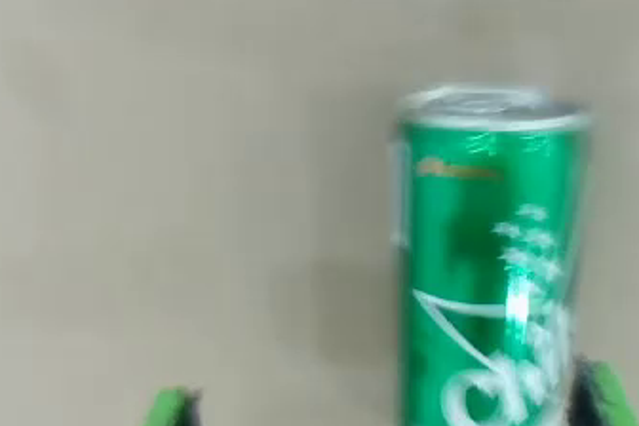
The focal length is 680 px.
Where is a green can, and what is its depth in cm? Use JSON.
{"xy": [487, 158], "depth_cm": 16.3}
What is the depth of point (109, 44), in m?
0.21
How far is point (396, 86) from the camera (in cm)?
20.5
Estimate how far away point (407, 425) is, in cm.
19.5
